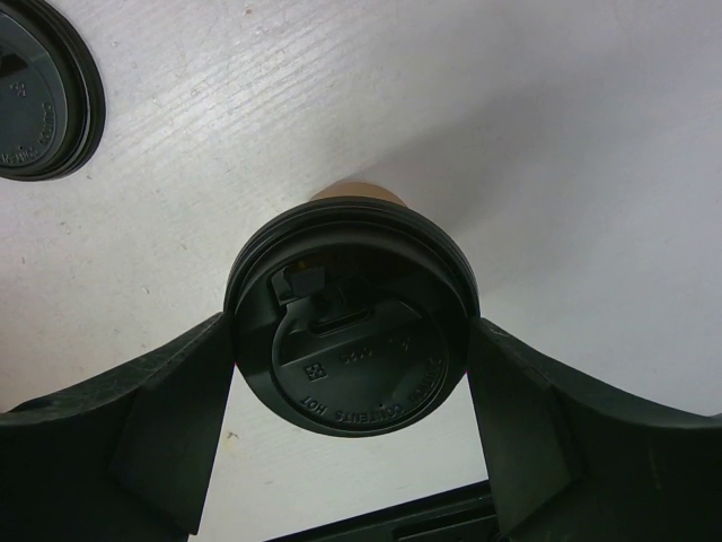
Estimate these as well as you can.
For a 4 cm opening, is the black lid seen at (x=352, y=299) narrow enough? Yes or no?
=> No.
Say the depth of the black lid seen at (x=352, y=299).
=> 13 cm.
